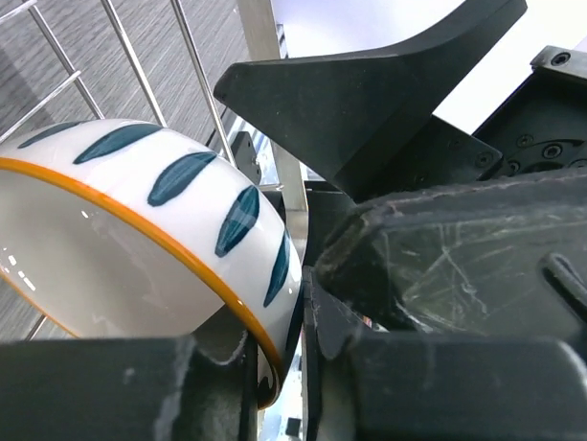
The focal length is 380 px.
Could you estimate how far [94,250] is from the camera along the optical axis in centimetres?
15.4

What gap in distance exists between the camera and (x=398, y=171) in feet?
0.513

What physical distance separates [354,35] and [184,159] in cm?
47.4

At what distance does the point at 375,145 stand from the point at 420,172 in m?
0.021

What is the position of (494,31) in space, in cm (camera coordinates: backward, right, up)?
(-14.1, 7.5, 7.1)

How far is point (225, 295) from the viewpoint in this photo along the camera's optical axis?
0.081 metres

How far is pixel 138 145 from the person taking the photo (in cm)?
8.8

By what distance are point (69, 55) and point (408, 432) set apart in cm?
22.5

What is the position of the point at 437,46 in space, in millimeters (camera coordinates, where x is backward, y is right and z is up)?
(-137, 52, 63)

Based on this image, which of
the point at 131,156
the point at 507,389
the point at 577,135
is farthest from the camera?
the point at 577,135

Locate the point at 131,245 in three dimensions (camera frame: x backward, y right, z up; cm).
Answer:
(-16.0, -6.9, -1.1)

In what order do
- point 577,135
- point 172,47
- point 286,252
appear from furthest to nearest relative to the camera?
point 172,47
point 577,135
point 286,252

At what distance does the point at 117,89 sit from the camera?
224 millimetres

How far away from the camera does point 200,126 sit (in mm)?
325

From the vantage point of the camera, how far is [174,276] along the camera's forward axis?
0.543ft

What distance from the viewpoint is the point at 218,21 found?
0.347 m

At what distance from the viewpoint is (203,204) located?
0.085m

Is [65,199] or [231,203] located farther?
[65,199]

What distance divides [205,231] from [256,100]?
0.205 ft

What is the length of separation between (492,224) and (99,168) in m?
0.074

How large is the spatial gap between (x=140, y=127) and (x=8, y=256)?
0.266ft

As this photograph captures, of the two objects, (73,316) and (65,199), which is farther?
(73,316)

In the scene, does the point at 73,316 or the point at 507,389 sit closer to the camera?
the point at 507,389
